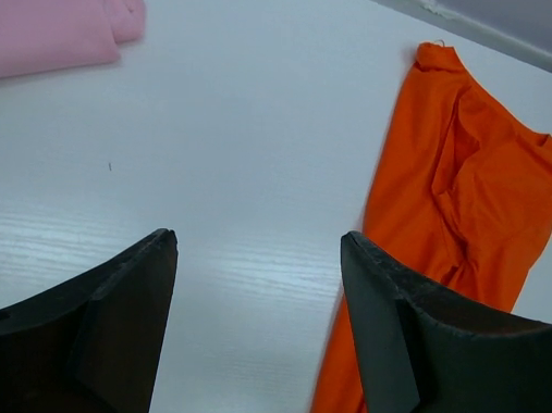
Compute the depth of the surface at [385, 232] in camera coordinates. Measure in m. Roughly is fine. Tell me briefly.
From the lens, the surface at [385, 232] is about 0.41 metres away.
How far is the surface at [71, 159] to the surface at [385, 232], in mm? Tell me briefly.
Taking depth into account, the surface at [71, 159] and the surface at [385, 232] are 284 millimetres apart.
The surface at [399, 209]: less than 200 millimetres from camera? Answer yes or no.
no
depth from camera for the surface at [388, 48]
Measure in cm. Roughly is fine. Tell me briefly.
In camera coordinates, the surface at [388, 48] has a depth of 46 centimetres.
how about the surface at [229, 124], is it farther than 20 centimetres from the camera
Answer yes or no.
yes
